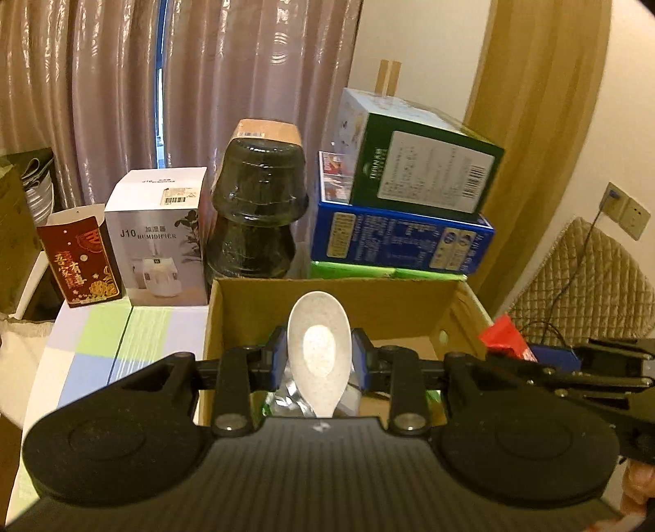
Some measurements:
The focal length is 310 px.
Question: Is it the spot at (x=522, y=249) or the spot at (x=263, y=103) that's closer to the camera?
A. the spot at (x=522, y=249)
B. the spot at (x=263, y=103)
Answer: A. the spot at (x=522, y=249)

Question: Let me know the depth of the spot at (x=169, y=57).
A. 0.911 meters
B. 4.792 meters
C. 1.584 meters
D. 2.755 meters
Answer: A. 0.911 meters

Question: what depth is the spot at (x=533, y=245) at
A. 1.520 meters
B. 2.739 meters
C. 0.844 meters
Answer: C. 0.844 meters

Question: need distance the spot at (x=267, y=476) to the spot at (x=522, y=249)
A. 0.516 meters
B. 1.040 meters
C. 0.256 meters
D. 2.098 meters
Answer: B. 1.040 meters

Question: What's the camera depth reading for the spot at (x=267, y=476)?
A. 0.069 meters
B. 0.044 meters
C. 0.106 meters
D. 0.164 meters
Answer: B. 0.044 meters

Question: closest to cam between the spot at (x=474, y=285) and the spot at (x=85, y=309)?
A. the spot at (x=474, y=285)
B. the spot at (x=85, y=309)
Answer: B. the spot at (x=85, y=309)

